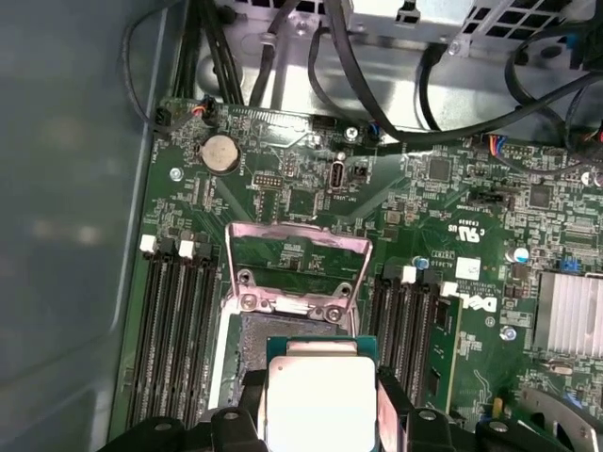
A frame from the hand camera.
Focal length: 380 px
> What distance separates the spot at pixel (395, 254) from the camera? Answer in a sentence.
Its depth is about 0.207 m.
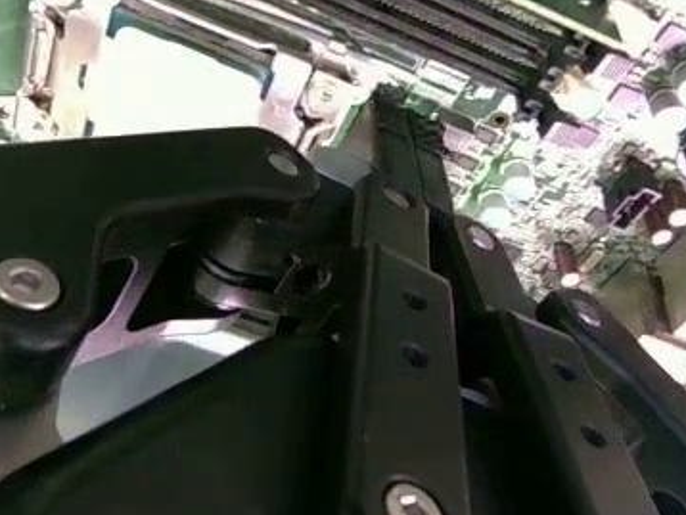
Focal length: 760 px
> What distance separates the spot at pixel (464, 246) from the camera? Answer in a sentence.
Its depth is about 0.120 m.
